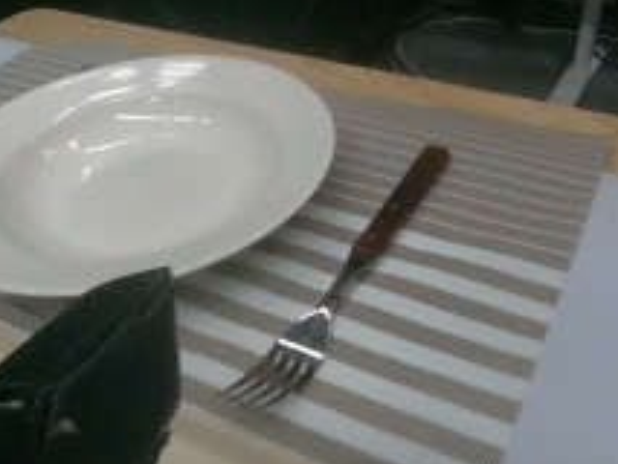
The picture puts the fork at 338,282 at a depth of 11.8 inches.
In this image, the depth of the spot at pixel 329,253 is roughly 12.7 inches.
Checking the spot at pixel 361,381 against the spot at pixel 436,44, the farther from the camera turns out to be the spot at pixel 436,44.
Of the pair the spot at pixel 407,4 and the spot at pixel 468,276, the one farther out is the spot at pixel 407,4.
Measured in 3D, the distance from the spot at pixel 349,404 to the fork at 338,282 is 2.6 inches.
